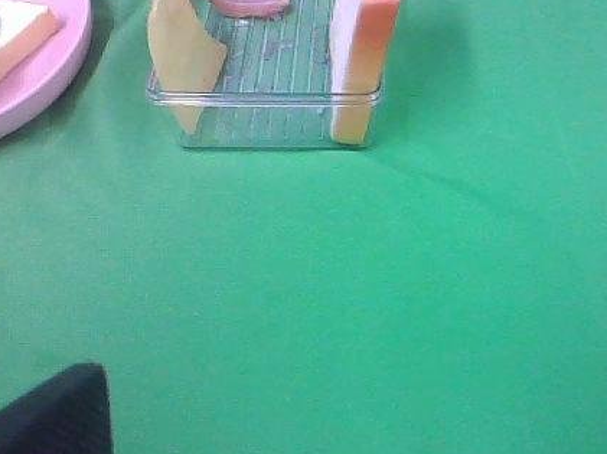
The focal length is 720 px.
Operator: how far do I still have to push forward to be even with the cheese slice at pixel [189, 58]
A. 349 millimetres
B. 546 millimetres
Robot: A.
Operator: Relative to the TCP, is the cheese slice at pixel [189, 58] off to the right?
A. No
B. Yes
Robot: A.
